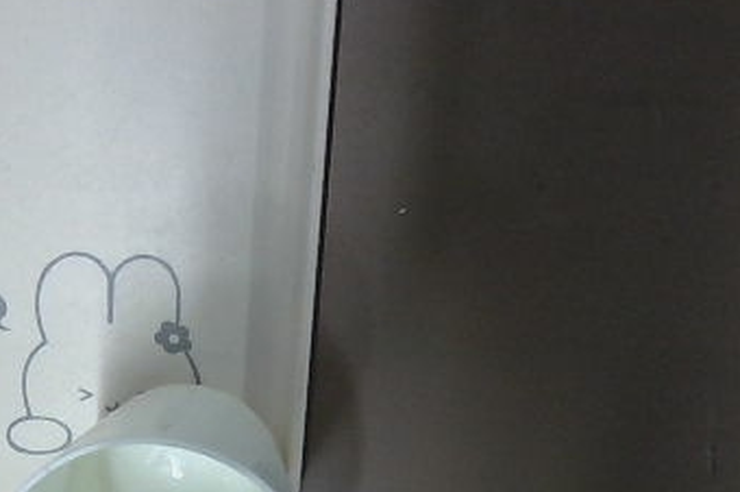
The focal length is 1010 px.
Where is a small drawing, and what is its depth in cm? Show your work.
Location: (116, 336)
Edge pixels: (26, 359), (185, 325)
Span in the image = sqrt((185 - 26)^2 + (359 - 325)^2) = 163 px
Actual span: about 4.9 cm
Depth = focal length * actual span / span in the image = 1010 * 4.9 / 163 = 30.4 cm
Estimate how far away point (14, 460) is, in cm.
30.8
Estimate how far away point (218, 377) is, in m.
0.302
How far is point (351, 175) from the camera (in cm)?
28.8
